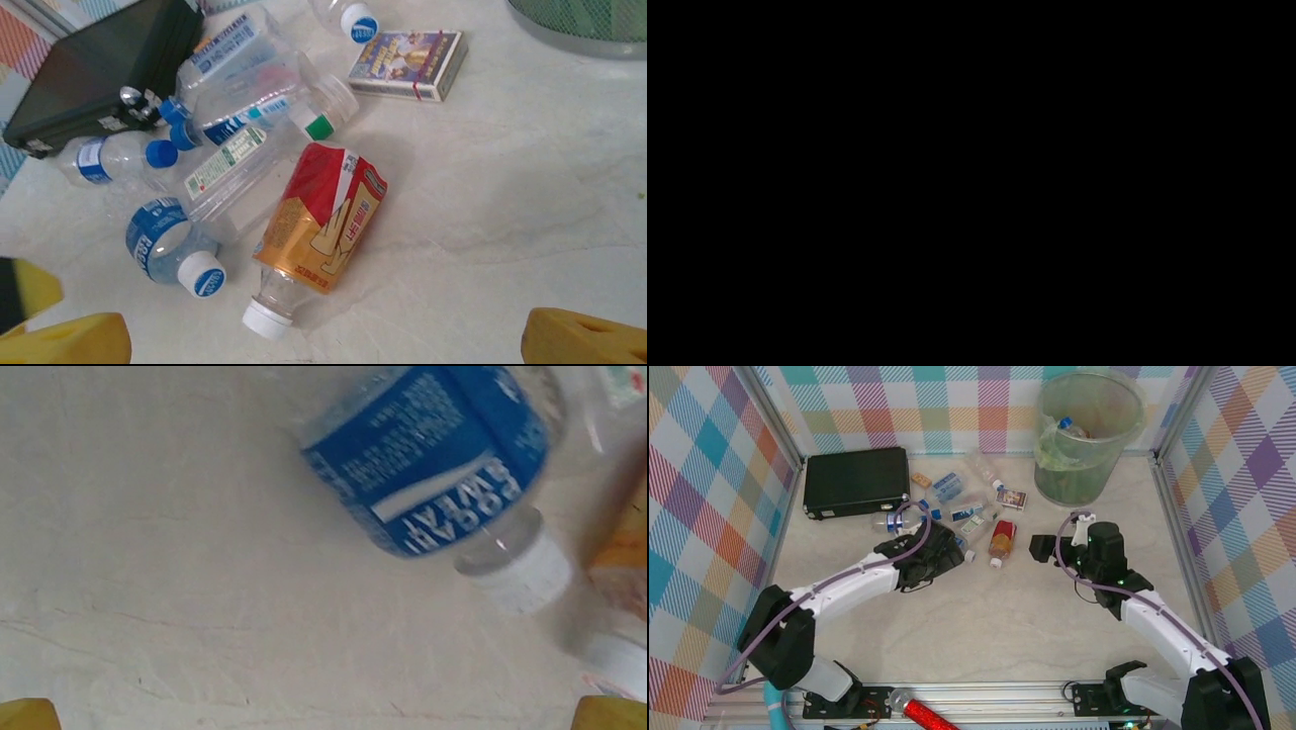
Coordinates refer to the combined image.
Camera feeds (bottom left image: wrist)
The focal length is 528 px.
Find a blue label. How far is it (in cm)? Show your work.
Position in the image: (438, 447)
Edge pixels: (357, 520), (518, 385)
Apparent size = √((518 - 357)² + (520 - 385)²) = 210 px
Actual size ≈ 5.7 cm
Distance from the camera = focal length · actual size / apparent size = 528 · 5.7 / 210 = 14.3 cm
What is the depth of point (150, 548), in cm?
17.0
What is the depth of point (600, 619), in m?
0.21
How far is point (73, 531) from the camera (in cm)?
16.2
